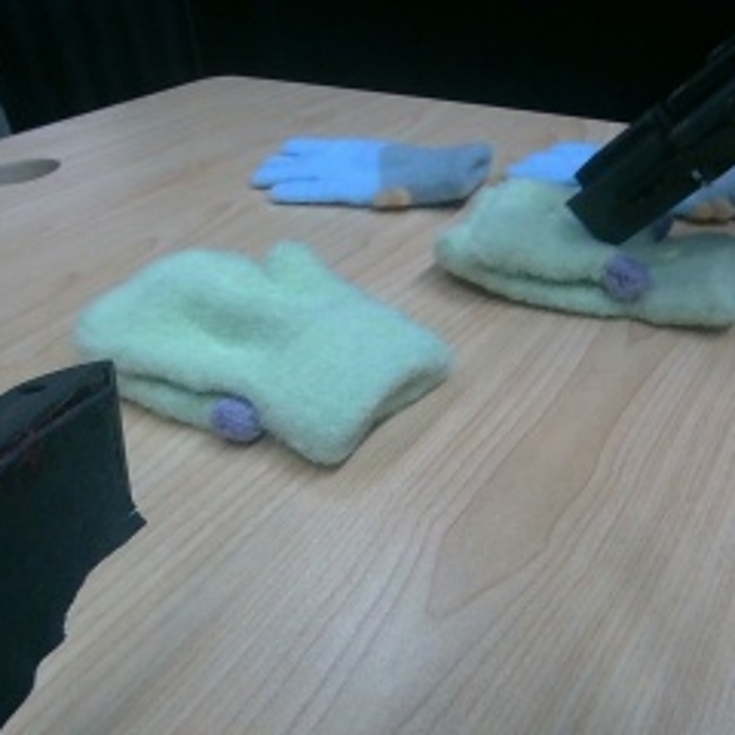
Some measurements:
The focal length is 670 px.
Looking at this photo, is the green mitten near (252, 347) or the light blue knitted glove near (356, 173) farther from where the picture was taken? Of the green mitten near (252, 347) and the light blue knitted glove near (356, 173), the camera is farther from the light blue knitted glove.
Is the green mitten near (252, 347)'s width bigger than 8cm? Yep.
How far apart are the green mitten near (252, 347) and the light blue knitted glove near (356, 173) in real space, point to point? The green mitten near (252, 347) and the light blue knitted glove near (356, 173) are 178mm apart.
